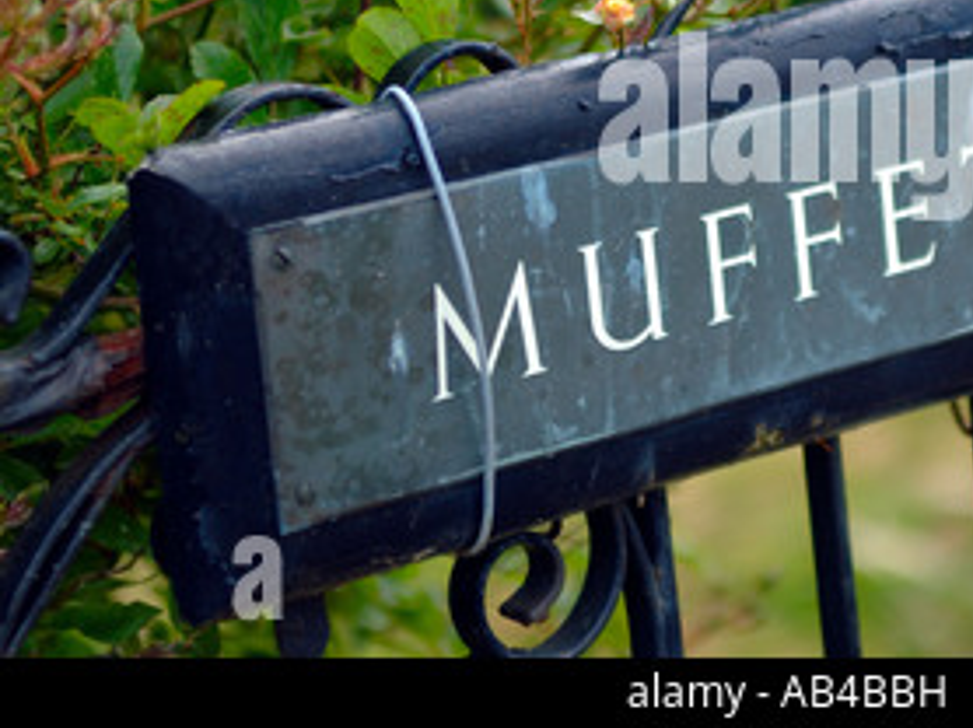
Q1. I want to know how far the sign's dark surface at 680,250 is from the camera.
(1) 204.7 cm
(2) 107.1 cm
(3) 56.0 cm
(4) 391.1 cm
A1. 2

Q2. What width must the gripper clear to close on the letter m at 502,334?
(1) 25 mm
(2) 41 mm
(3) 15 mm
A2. 2

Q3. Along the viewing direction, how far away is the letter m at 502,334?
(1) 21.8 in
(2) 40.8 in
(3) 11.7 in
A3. 2

